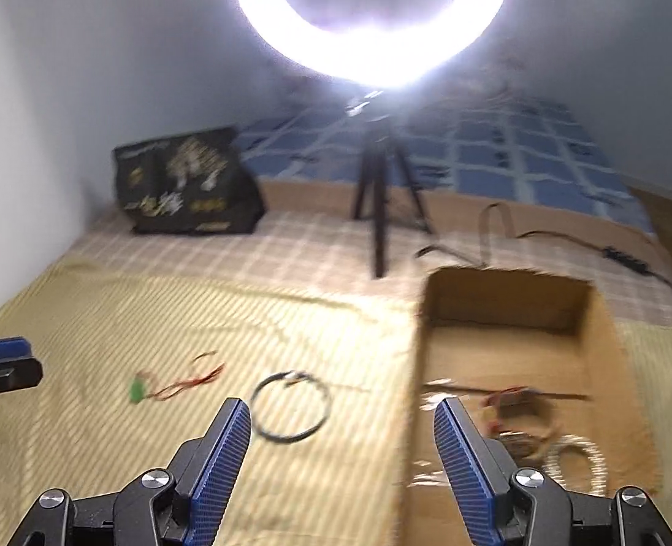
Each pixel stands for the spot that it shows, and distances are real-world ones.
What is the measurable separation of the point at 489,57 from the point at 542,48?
0.56 m

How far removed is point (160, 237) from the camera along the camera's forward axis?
0.55 meters

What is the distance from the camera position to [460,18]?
0.28m

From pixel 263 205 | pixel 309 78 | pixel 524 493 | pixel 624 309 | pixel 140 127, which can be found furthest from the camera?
pixel 309 78

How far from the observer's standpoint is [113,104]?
0.60 meters

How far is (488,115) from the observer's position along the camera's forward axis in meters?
0.98

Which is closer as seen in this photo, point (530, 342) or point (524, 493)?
point (524, 493)

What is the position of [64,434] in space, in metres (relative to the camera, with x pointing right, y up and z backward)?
(-0.275, -0.154, -0.280)

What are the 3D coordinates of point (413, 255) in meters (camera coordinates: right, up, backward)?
(0.094, 0.022, -0.452)

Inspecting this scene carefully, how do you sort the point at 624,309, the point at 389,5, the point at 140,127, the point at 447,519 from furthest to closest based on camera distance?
the point at 140,127 > the point at 624,309 > the point at 389,5 > the point at 447,519

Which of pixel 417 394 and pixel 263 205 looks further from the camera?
pixel 263 205

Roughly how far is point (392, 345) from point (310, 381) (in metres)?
0.08

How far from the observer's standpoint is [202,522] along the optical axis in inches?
2.57

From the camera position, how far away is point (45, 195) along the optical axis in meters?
0.50

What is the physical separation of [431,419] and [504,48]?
1.02 meters

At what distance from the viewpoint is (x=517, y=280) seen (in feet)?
1.03

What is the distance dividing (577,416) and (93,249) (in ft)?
2.30

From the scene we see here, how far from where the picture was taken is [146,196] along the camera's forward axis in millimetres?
520

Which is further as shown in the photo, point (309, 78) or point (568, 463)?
point (309, 78)

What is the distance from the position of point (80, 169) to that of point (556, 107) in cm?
147.1

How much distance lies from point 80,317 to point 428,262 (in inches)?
17.75

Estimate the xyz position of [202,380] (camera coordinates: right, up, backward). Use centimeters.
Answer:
(-12.5, -9.7, -32.6)

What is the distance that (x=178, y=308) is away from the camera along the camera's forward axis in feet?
1.34
